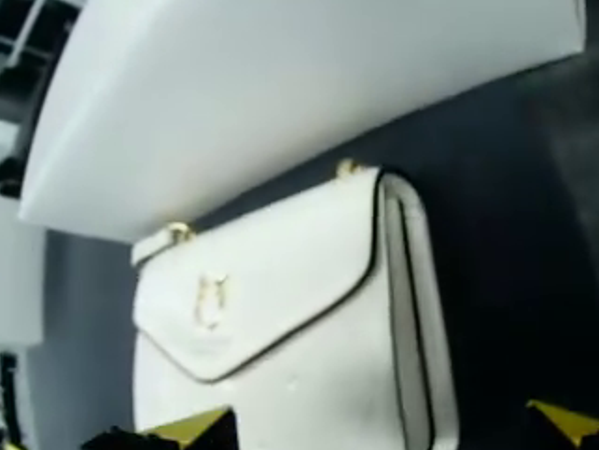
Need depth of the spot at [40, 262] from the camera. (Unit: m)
0.758 m

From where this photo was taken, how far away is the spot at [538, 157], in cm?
16.0 cm

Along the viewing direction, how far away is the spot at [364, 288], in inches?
5.6 in

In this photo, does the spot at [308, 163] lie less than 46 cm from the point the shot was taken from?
yes

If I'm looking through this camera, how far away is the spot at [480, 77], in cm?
18.4 cm

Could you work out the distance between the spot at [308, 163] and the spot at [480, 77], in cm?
12.0 cm

